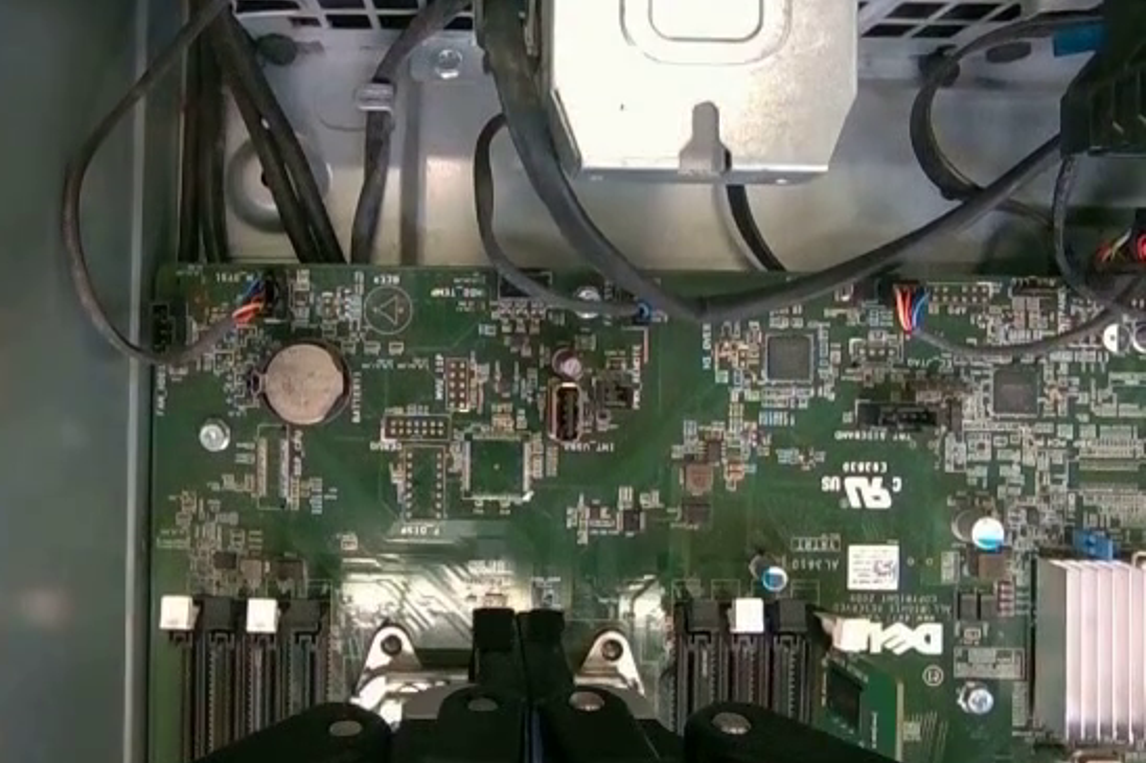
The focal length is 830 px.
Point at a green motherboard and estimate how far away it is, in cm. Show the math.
Position in the image: (818, 513)
Edge pixels: (154, 518), (1132, 555)
Apparent span = sqrt((1132 - 154)**2 + (555 - 518)**2) = 979 px
Actual span ~ 24.8 cm
Distance from the camera = focal length * actual span / apparent span = 830 * 24.8 / 979 = 21.0 cm
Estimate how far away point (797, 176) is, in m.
0.134
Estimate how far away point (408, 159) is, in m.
0.228
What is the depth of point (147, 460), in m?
0.213
